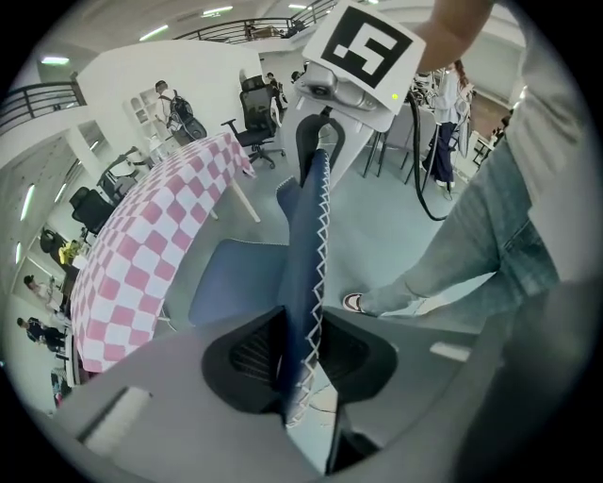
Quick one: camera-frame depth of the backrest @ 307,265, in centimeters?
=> Its depth is about 9.7 centimeters.
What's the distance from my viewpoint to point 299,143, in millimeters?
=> It's roughly 149 millimeters from the lens.
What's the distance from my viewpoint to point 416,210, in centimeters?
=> Around 112.1 centimeters.
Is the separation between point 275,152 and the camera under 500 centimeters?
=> yes
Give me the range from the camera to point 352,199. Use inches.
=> Roughly 49.8 inches from the viewpoint.
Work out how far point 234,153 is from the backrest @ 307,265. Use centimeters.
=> Somewhere around 91.1 centimeters.
